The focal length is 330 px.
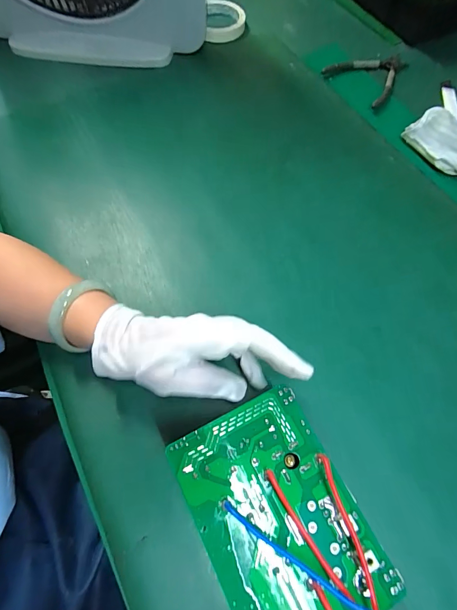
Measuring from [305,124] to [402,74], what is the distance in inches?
8.12

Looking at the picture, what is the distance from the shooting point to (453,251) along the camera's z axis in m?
0.41

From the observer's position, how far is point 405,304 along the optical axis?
0.37m

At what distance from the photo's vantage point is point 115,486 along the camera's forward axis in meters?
0.29

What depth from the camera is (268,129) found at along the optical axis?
1.648 ft

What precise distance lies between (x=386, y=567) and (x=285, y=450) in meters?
0.10

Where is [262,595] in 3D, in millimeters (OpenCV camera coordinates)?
(23, 194, 222)

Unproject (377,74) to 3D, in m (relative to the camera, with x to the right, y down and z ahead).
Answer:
(0.239, -0.368, 0.534)

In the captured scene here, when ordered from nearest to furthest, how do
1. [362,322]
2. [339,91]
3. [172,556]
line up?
[172,556] < [362,322] < [339,91]

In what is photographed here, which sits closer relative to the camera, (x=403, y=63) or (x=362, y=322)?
(x=362, y=322)

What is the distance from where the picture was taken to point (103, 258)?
0.39m

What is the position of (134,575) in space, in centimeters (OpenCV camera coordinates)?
(-7.6, 21.8, 26.8)

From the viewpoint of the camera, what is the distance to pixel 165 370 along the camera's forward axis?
0.828 ft

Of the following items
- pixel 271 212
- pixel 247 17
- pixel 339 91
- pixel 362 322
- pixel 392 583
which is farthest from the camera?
pixel 247 17

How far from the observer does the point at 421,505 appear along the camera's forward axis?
288 mm

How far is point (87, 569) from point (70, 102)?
0.60 metres

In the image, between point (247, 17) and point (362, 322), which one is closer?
point (362, 322)

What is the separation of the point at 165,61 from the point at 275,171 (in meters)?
0.26

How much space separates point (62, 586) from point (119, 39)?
0.71 meters

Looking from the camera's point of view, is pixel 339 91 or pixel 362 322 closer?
pixel 362 322

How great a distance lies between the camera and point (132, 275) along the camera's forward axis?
38.1cm

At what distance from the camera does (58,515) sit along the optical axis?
336 millimetres

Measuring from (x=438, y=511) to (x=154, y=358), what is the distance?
0.28 meters
